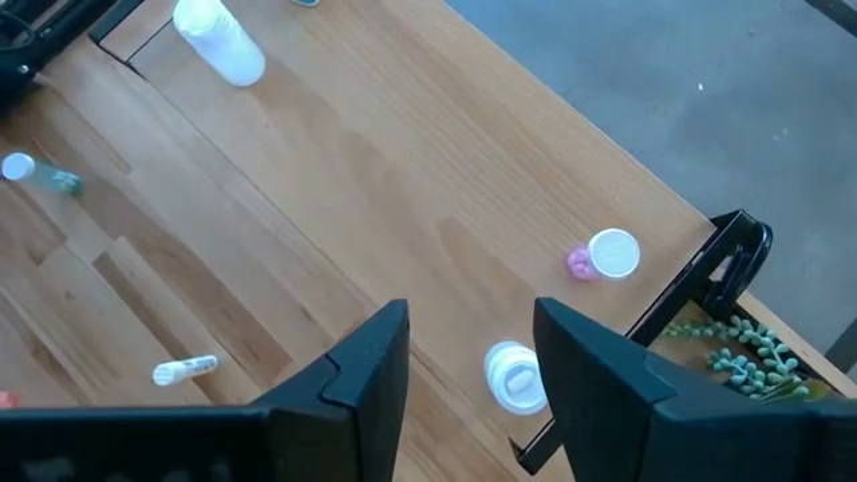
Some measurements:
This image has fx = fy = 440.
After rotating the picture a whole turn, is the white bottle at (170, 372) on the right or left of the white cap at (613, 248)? left
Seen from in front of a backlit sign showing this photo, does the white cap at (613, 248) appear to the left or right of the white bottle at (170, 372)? right
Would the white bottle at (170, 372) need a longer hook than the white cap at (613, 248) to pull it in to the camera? yes
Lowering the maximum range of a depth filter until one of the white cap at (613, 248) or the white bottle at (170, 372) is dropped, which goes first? the white bottle
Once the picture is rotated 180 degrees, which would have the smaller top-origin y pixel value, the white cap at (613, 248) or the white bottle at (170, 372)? the white bottle
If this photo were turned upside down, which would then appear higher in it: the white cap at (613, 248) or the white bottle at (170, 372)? the white bottle
